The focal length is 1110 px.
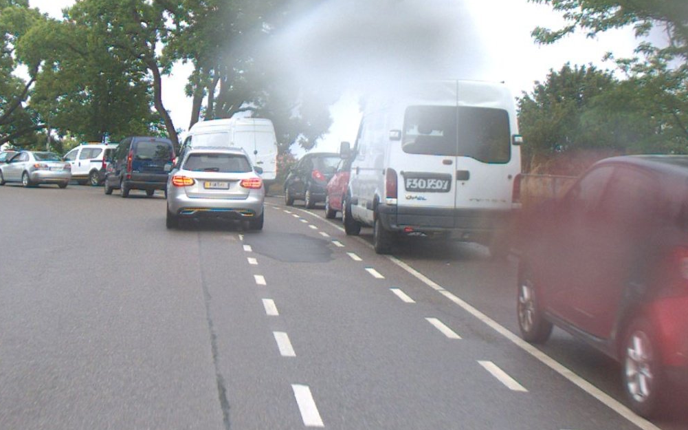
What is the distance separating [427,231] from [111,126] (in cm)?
4225

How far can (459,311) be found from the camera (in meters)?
10.9

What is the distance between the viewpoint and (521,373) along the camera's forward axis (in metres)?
8.05

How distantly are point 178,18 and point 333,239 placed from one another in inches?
1220

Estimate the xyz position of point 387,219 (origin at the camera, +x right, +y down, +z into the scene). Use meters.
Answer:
(0.61, 0.05, 15.83)

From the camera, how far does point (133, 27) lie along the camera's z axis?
158 feet

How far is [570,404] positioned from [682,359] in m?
0.81

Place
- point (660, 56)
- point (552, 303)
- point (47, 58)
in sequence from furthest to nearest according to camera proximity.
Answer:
point (47, 58), point (660, 56), point (552, 303)

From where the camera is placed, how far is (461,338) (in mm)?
9255

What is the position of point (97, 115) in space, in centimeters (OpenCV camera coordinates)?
(-1249, -477, 5548)

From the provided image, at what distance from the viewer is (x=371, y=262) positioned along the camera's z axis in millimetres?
15317

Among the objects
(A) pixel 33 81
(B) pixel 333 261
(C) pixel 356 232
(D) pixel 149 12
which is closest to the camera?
(B) pixel 333 261

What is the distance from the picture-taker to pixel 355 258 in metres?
15.5

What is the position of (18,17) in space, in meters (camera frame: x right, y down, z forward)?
(-17.14, -9.89, 56.94)

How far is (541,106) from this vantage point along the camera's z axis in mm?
40705

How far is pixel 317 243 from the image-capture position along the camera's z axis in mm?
17543

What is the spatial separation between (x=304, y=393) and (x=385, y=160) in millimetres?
9089

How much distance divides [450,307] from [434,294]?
0.80 metres

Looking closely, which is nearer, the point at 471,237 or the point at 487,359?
the point at 487,359

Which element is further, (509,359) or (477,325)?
(477,325)

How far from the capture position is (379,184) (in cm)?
1643

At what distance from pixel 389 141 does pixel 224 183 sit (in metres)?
4.14

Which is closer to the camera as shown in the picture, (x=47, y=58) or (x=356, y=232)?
(x=356, y=232)
